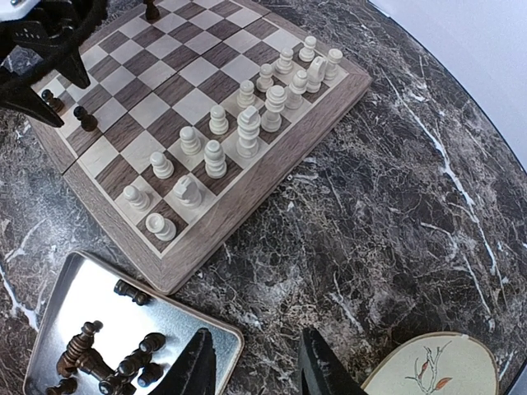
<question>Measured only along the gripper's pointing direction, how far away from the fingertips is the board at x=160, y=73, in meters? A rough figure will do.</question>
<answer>0.21 m.</answer>
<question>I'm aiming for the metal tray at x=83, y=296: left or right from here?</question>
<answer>Left.</answer>
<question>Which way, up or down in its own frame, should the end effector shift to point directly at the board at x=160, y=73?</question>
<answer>Up.</answer>
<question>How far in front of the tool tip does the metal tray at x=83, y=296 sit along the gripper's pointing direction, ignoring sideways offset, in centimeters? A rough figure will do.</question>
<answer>9 cm.</answer>
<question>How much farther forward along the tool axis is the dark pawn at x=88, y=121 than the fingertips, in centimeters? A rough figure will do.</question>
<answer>16 cm.</answer>
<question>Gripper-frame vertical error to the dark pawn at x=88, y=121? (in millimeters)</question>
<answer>Up: 56 mm.</answer>
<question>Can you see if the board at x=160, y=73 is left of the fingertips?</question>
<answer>Yes.</answer>
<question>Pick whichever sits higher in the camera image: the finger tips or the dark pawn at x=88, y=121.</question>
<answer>The dark pawn at x=88, y=121.</answer>
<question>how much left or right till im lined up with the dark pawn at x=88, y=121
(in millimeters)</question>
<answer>Left: 151 mm.</answer>
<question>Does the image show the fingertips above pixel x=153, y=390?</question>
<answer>Yes.</answer>
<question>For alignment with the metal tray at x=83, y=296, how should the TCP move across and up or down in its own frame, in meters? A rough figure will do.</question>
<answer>Left: 0.15 m, down: 0.08 m.</answer>
